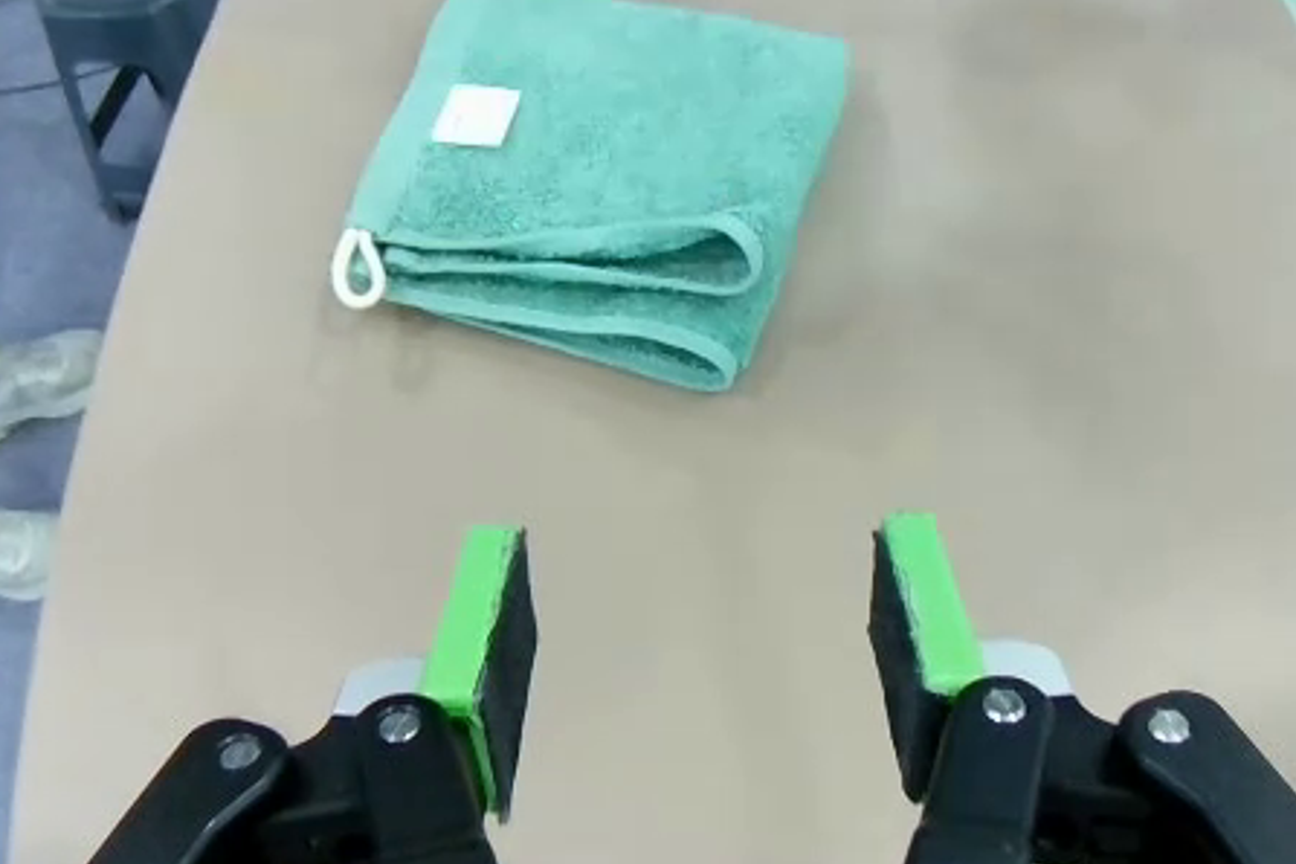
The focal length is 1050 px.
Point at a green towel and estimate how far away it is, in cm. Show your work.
Position in the image: (601, 175)
Edges: (391, 116), (798, 223)
Span in the image = √((798 - 391)² + (223 - 116)²) = 421 px
Actual span ≈ 17.8 cm
Distance = focal length × actual span / span in the image = 1050 × 17.8 / 421 = 44.4 cm
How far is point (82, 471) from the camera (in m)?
0.35
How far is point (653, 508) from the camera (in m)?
0.36
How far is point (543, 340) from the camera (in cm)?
39.1
